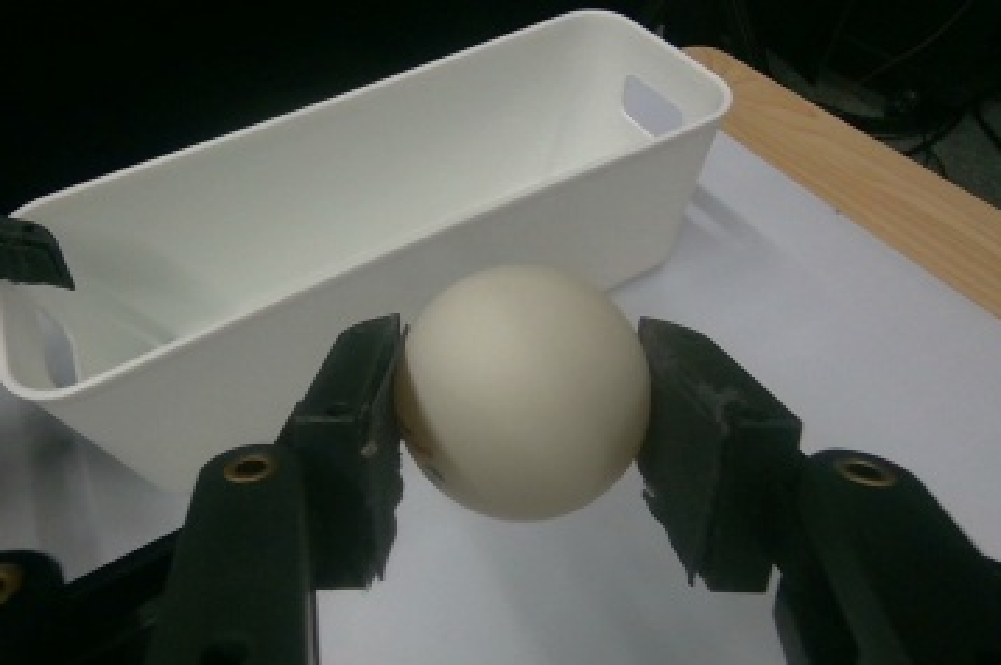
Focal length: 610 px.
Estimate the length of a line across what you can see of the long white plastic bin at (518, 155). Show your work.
Physical size ~ 25.9 cm
Opposite edges: (5, 381), (715, 133)
Apparent size = sqrt((715 - 5)**2 + (381 - 133)**2) = 752 px
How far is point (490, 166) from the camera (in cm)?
32.5
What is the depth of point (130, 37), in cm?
81.2
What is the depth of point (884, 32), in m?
1.160
